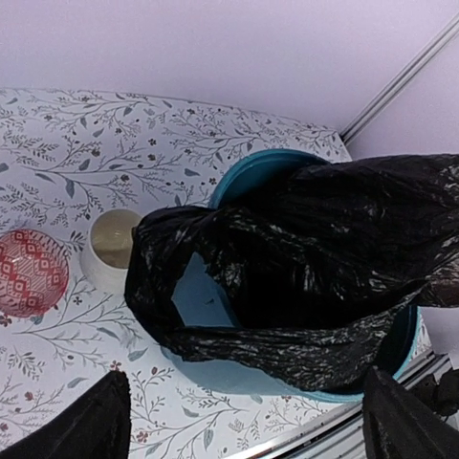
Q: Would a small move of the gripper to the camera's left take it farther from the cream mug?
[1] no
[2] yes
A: 1
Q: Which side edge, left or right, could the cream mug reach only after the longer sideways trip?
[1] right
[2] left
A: 1
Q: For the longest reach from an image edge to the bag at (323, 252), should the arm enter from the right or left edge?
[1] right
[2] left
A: 2
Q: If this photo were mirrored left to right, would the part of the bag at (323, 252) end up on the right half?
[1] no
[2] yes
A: 1
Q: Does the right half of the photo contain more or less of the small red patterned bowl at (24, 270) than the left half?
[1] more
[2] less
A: 2
